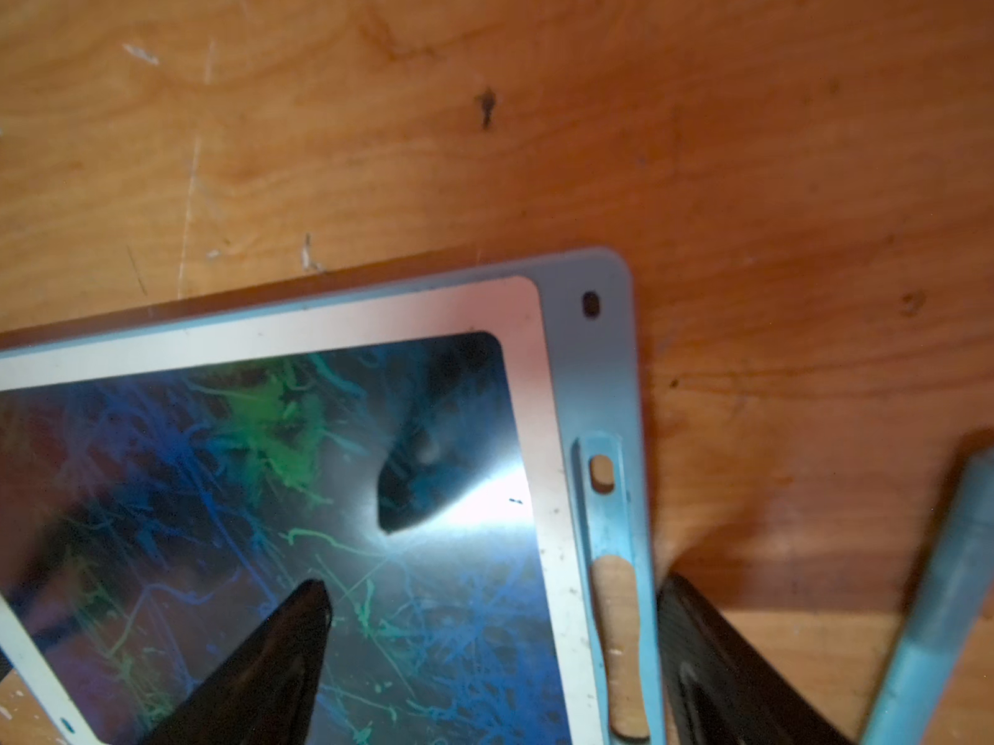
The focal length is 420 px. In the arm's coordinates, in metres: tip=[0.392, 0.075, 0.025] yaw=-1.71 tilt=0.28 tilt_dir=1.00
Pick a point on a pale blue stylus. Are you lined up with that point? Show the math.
Pale blue stylus: at (947, 627)
Spot straight below the gripper: (502, 585)
Offset right in the image ≈ 0.085 m
Offset up in the image ≈ 0.010 m (as if seen from straight overhead; perspective puts the point's pixel below the landing spot)
Image right, in the arm's axes = (cos(yaw), sin(yaw)) = (cos(-1.71), sin(-1.71)) = (-0.139, -0.990)
Image up, in the arm's axes = (-sin(yaw), cos(yaw)) = (0.990, -0.139)
Move = offset right × image right + offset up × image up = 0.085 × (-0.139, -0.990) + 0.010 × (0.990, -0.139) = (-0.002, -0.086) m
New position = tip + move = (0.392, 0.075) + (-0.002, -0.086) = (0.390, -0.011) m
Length of the move = √((-0.002)² + (-0.086)²) = 0.086 m
Lined up (within 0.02 m)? 0.086 ≥ 0.02, so no
